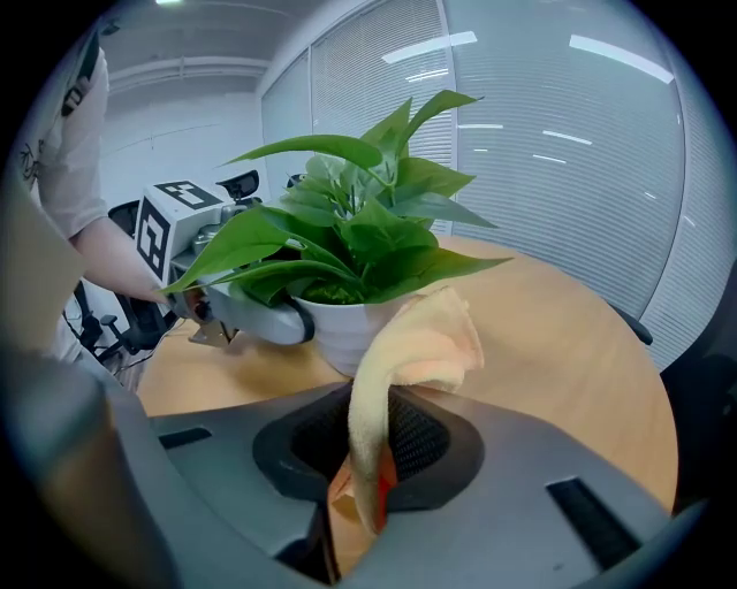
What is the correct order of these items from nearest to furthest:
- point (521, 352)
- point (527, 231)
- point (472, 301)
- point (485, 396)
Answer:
point (485, 396) → point (521, 352) → point (472, 301) → point (527, 231)

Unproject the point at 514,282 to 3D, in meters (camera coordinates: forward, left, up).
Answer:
(0.317, -0.308, 0.028)

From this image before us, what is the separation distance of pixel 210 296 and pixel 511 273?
52.2cm

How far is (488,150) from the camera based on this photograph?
20.45 inches

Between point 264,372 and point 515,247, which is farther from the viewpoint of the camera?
point 515,247

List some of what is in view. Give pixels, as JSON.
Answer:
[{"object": "pale yellow cloth", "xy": [404, 356]}]

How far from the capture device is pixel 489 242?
0.696 meters

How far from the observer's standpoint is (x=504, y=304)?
0.255 metres

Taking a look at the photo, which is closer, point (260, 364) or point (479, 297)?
point (260, 364)

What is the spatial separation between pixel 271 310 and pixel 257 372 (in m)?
0.134

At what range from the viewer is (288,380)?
0.545 ft

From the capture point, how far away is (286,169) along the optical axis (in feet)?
4.569

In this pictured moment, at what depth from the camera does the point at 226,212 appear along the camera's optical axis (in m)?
0.119

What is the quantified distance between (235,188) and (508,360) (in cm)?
155.1

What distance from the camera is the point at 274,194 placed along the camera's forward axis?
1726 mm

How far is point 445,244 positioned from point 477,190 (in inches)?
14.70

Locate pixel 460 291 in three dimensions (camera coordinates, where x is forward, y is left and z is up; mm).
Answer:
(296, -159, 6)

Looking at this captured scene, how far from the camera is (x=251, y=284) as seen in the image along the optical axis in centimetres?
9.6
